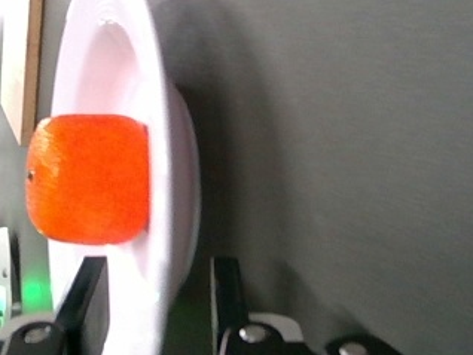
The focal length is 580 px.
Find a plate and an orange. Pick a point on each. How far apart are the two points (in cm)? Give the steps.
Plate: pixel (110, 72), depth ≈ 31.3 cm
Orange: pixel (87, 161), depth ≈ 26.0 cm
Offset across the image ≈ 4.3 cm
Depth offset = 31.3 - 26.0 = 5.3 cm
Distance = sqrt(offset across the image^2 + depth offset^2) = sqrt(4.3^2 + 5.3^2) = 6.8 cm
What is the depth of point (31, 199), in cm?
27.2
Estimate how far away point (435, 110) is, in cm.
12.8
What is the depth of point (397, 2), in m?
0.140
